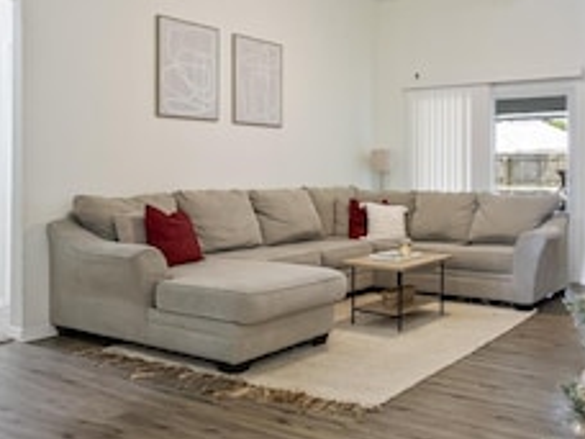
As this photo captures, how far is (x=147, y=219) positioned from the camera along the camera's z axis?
430 cm

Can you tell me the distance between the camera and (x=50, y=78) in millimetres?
4397

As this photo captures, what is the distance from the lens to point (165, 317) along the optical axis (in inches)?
149

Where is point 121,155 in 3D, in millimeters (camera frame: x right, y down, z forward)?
(-1210, -508, 4878)

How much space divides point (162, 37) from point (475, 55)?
10.9 ft

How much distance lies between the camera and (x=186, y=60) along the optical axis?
5230 millimetres

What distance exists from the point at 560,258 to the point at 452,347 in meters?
1.94

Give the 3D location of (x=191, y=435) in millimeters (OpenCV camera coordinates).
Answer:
(-385, 888, 2774)

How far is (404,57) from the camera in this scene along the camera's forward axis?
7.00m

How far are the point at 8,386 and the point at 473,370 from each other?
2430 millimetres

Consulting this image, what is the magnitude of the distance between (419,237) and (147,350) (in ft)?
9.52

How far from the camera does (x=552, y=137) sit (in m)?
6.08

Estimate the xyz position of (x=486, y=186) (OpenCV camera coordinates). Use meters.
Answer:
(2.17, -0.38, 6.52)

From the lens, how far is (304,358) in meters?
3.72

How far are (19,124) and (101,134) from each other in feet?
1.93

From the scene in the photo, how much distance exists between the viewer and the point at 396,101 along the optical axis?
23.4 ft

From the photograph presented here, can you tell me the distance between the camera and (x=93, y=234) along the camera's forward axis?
4.41 meters

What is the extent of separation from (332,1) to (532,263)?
3620 millimetres
